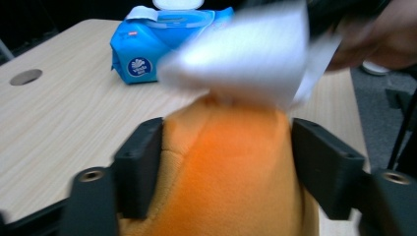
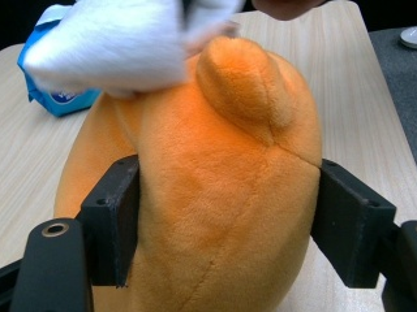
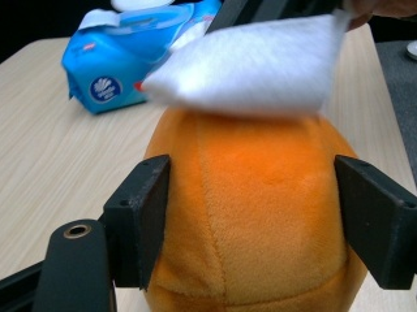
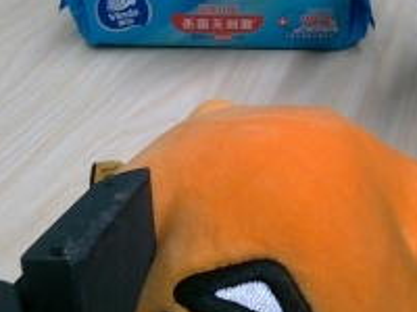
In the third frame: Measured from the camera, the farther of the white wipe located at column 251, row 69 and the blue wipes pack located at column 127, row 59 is the blue wipes pack.
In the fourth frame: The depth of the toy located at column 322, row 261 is 8.5 cm.
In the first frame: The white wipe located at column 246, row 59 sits 8.4 cm from the camera.
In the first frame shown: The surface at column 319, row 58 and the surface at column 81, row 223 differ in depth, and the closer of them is the surface at column 81, row 223.
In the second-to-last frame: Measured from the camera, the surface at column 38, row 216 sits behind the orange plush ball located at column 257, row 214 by 17.8 cm.
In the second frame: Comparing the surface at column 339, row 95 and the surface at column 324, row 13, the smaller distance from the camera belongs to the surface at column 339, row 95.
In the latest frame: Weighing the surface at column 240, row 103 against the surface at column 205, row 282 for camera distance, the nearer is the surface at column 205, row 282.
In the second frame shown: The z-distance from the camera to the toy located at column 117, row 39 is 7.9 cm.
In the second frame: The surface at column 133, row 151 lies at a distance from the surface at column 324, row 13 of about 35.5 cm.
